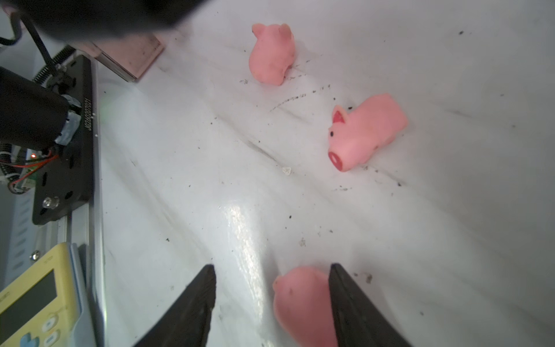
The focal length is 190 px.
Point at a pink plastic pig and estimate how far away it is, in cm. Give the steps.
Pixel: (363, 130)
Edge pixels: (328, 151), (394, 100)
Apparent size = sqrt((394 - 328)^2 + (151 - 100)^2) = 83 px
Actual size: about 4.4 cm
Depth = focal length * actual size / apparent size = 190 * 4.4 / 83 = 10.1 cm
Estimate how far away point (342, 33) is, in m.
0.156
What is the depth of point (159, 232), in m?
0.158
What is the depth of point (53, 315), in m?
0.144
